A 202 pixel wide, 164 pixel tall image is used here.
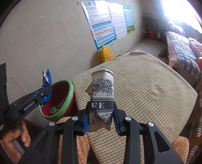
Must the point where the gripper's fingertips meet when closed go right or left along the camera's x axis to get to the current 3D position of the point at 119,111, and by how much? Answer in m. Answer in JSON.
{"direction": "right", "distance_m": 0.023}

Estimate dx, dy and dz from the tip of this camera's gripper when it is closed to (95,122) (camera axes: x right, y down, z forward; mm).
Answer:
(-9, 15, -32)

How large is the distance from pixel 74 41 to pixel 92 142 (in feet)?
2.24

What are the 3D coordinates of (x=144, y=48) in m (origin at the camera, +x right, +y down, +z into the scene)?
(0.983, -0.830, 1.410)

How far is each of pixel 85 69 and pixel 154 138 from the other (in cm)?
78.3

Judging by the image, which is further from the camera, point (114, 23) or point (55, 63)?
point (114, 23)

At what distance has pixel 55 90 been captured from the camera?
0.45 metres

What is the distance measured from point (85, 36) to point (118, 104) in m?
0.65

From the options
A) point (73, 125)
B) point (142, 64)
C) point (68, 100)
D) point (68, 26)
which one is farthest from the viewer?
point (68, 26)

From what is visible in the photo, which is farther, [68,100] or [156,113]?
[68,100]

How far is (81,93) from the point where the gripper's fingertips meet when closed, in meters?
0.24

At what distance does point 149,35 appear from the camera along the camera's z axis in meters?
1.62

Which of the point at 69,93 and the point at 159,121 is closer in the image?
the point at 159,121

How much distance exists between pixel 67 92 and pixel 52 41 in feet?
1.32

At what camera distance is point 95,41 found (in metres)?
0.71

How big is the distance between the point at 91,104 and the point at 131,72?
32.7cm

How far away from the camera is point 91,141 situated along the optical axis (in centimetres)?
20.4

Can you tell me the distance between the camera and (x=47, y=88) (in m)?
0.16

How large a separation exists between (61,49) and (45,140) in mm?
624

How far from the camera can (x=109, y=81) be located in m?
0.10

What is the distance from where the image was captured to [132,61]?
42.2cm

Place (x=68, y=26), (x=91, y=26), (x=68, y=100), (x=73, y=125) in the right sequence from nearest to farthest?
(x=73, y=125), (x=68, y=100), (x=68, y=26), (x=91, y=26)

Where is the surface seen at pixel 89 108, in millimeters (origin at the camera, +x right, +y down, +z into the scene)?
(-15, 31, 99)

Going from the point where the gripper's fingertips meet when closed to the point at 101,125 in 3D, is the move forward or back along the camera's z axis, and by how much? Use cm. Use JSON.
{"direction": "back", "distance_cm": 3.1}

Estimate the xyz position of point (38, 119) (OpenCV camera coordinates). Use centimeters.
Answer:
(-61.4, 33.4, 51.9)

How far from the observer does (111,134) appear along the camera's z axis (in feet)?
0.69

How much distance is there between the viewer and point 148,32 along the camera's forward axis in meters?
1.60
